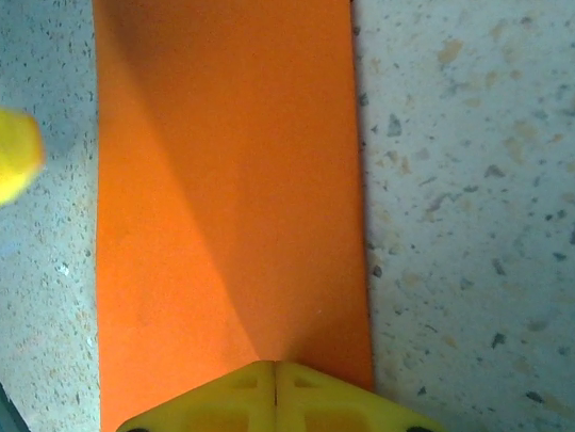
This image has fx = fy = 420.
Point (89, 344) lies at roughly 16.6 cm from the camera.
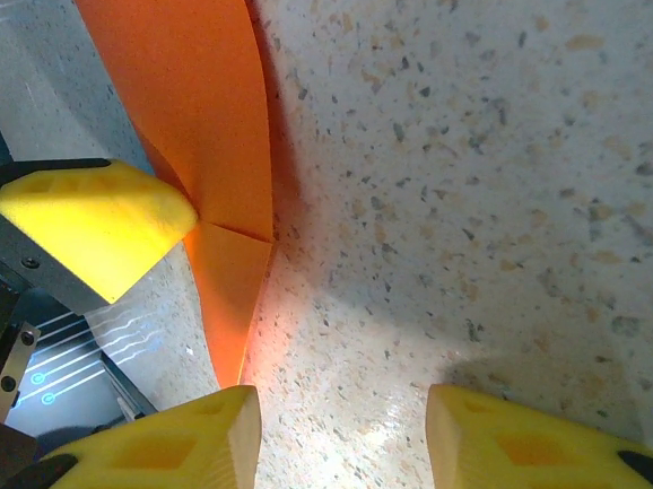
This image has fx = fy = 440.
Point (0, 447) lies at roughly 14.0 cm from the camera.
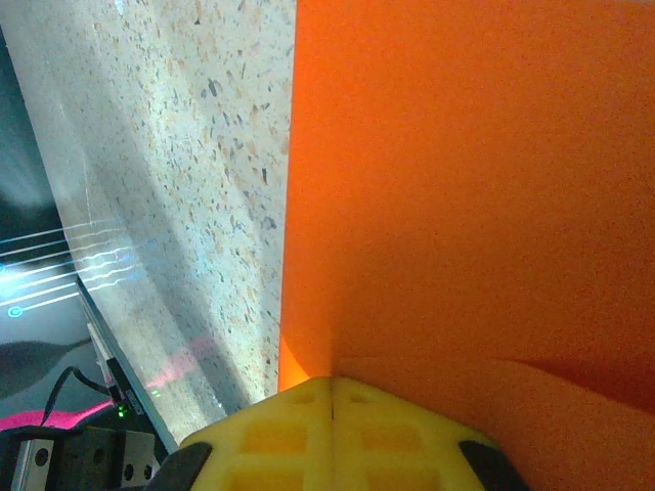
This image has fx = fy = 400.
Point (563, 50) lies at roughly 4.2 cm from the camera.
